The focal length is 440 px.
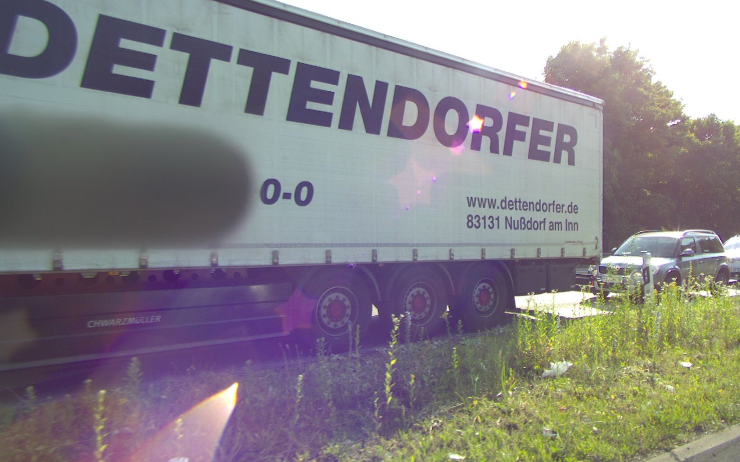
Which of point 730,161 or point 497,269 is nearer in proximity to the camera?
point 497,269

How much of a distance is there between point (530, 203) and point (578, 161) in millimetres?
1568

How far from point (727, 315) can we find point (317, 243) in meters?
5.44

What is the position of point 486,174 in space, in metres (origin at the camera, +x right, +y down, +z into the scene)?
(1.81, -0.83, 6.79)

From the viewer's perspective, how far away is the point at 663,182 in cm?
3999

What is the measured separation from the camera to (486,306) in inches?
274

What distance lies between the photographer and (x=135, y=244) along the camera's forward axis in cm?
426

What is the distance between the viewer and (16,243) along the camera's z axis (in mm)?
3767

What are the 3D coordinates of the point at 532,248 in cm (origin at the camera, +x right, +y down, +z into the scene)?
(275, 28, 740)

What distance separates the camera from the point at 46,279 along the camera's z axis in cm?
538

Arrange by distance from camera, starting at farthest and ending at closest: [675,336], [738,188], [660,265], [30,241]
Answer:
[738,188]
[660,265]
[675,336]
[30,241]

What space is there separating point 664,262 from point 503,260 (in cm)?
453

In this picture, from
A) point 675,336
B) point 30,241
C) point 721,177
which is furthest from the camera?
point 721,177

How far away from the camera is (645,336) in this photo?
5.15 metres

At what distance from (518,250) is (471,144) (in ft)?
6.20

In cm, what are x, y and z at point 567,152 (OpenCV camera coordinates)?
(356, -137, 791)

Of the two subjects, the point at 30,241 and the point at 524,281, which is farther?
the point at 524,281

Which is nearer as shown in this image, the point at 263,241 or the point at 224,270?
the point at 263,241

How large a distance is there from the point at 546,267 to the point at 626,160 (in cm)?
3278

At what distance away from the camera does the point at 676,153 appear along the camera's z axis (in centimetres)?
4008

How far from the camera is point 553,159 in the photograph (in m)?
7.72

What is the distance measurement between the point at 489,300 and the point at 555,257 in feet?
7.66

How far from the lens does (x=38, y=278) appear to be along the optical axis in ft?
17.8
